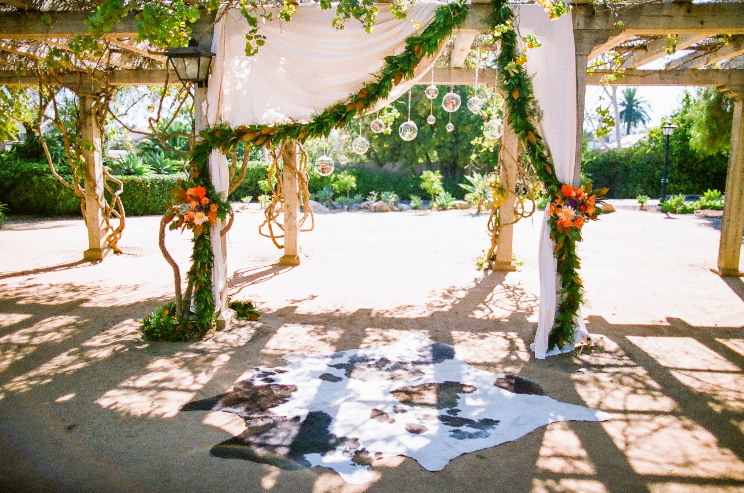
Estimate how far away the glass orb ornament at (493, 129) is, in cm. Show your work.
Endpoints: (493, 118), (493, 139)
True size ≈ 22.9 cm
Size in the image = 139 - 118 = 21 px
Focal length ≈ 520 px
Depth = focal length · true size / size in the image = 520 · 22.9 / 21 = 567.0 cm
